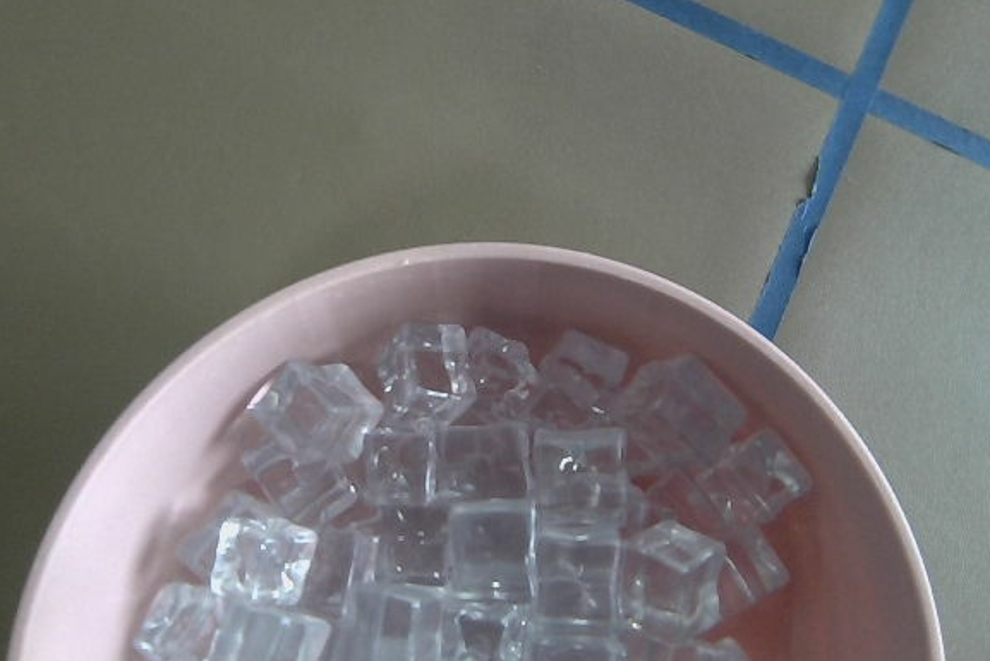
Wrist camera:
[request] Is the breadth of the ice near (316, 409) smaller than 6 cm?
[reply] yes
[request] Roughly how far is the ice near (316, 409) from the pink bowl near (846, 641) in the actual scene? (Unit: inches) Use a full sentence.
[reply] The actual distance between the ice near (316, 409) and the pink bowl near (846, 641) is close to 5.8 in.
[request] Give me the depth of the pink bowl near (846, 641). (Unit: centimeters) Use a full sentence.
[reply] The pink bowl near (846, 641) appears at a camera distance of 20.0 cm.
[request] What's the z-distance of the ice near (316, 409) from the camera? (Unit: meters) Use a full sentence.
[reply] In camera coordinates, the ice near (316, 409) has a depth of 0.211 m.
